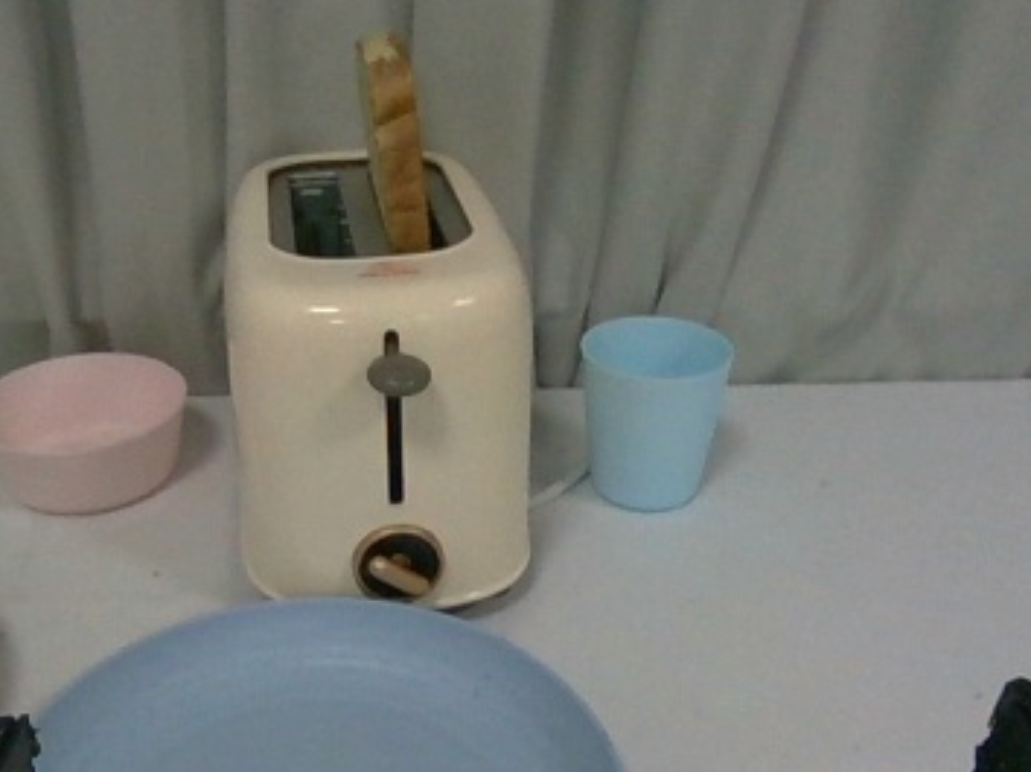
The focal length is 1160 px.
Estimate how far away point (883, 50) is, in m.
0.605
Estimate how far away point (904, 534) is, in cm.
58.0
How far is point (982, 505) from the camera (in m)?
0.602
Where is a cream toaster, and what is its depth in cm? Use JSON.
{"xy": [382, 368], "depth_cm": 44.7}
